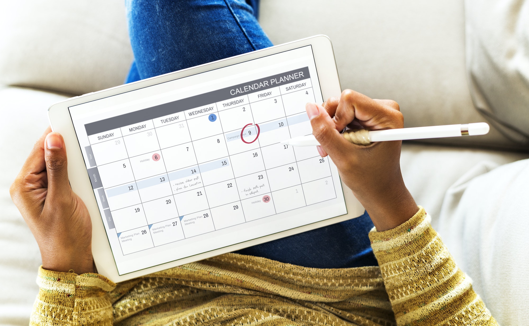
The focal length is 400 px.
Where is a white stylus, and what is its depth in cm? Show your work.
Location: (407, 133)
Edges: (281, 142), (488, 128)
Apparent size = √((488 - 281)² + (142 - 128)²) = 207 px
Actual size ≈ 15.3 cm
Depth = focal length × actual size / apparent size = 400 × 15.3 / 207 = 29.6 cm
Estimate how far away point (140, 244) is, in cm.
39.6
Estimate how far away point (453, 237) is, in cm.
44.6
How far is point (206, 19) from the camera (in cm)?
41.0
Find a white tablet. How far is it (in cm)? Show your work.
Location: (203, 158)
Edges: (81, 196), (339, 93)
Apparent size = √((339 - 81)² + (196 - 93)²) = 278 px
Actual size ≈ 26.7 cm
Depth = focal length × actual size / apparent size = 400 × 26.7 / 278 = 38.4 cm
